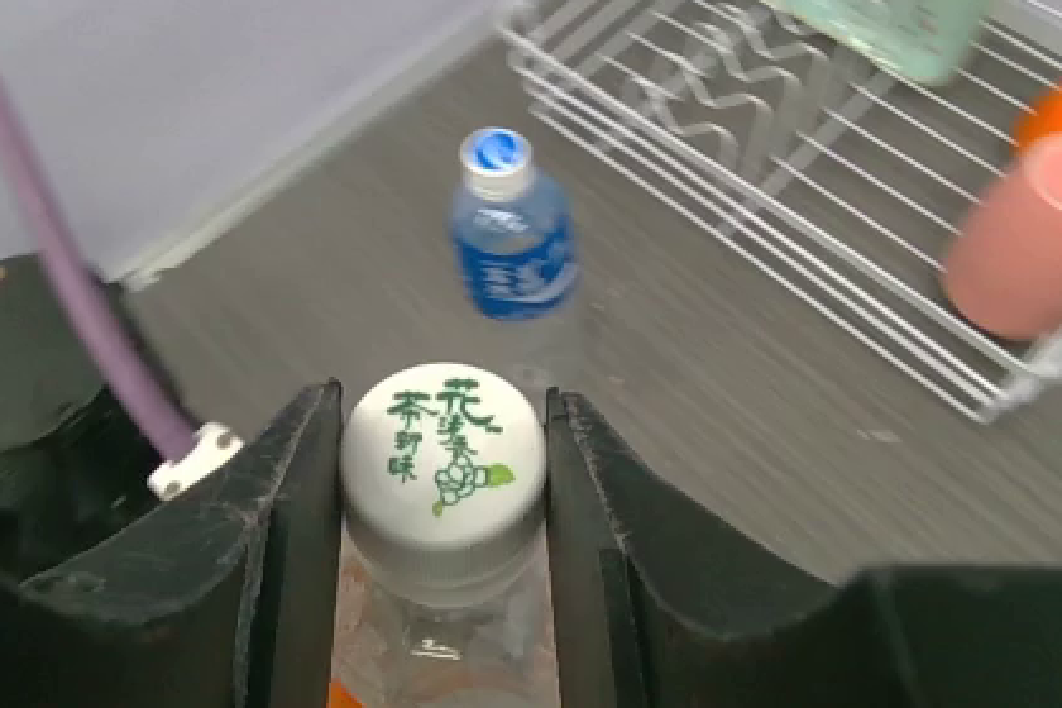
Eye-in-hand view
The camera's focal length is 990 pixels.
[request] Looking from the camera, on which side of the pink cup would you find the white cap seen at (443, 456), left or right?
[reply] left
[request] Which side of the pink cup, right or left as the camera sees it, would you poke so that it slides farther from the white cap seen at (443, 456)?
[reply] left
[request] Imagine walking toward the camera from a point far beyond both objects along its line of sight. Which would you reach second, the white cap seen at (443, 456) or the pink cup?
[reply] the white cap
